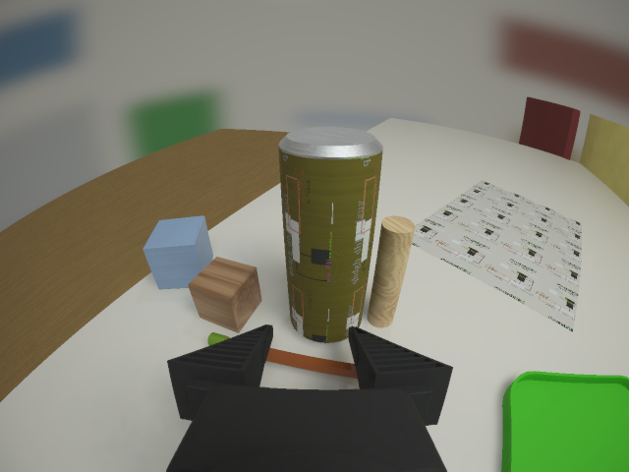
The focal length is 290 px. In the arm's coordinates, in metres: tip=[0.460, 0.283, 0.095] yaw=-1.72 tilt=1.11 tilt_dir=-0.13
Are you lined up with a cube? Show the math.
Cube: pixel (226, 293)
Where the gripper would land if lowered vertically: (311, 352)
Offset right in the image: about -0.055 m
Offset up in the image: about 0.018 m
Image right, in the arm's axes = (cos(yaw), sin(yaw)) = (cos(-1.72), sin(-1.72)) = (-0.149, -0.989)
Image up, in the arm's axes = (-sin(yaw), cos(yaw)) = (0.989, -0.149)
Move = offset right * image right + offset up * image up = -0.055 * (-0.149, -0.989) + 0.018 * (0.989, -0.149) = (0.026, 0.052) m
New position = tip + move = (0.460, 0.283) + (0.026, 0.052) = (0.486, 0.335) m
Distance to move = sqrt(0.026^2 + 0.052^2) = 0.058 m
Lined up (within 0.02 m)? 0.058 >= 0.02, so no
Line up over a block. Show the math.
Block: pixel (178, 251)
Where the gripper would land if lowered vertically: (311, 352)
Offset right in the image: about -0.108 m
Offset up in the image: about 0.059 m
Image right, in the arm's axes = (cos(yaw), sin(yaw)) = (cos(-1.72), sin(-1.72)) = (-0.149, -0.989)
Image up, in the arm's axes = (-sin(yaw), cos(yaw)) = (0.989, -0.149)
Move = offset right * image right + offset up * image up = -0.108 * (-0.149, -0.989) + 0.059 * (0.989, -0.149) = (0.074, 0.098) m
New position = tip + move = (0.460, 0.283) + (0.074, 0.098) = (0.534, 0.381) m
Distance to move = sqrt(0.074^2 + 0.098^2) = 0.123 m
Lined up before the move (within 0.02 m)? 0.123 >= 0.02, so no
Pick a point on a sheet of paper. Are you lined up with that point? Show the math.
Sheet of paper: pixel (510, 248)
Where the gripper would land if lowered vertically: (311, 352)
Offset right in the image: about 0.231 m
Offset up in the image: about 0.122 m
Image right, in the arm's axes = (cos(yaw), sin(yaw)) = (cos(-1.72), sin(-1.72)) = (-0.149, -0.989)
Image up, in the arm's axes = (-sin(yaw), cos(yaw)) = (0.989, -0.149)
Move = offset right * image right + offset up * image up = 0.231 * (-0.149, -0.989) + 0.122 * (0.989, -0.149) = (0.086, -0.247) m
New position = tip + move = (0.460, 0.283) + (0.086, -0.247) = (0.546, 0.036) m
Distance to move = sqrt(0.086^2 + (-0.247)^2) = 0.262 m
Lined up (within 0.02 m)? 0.262 >= 0.02, so no
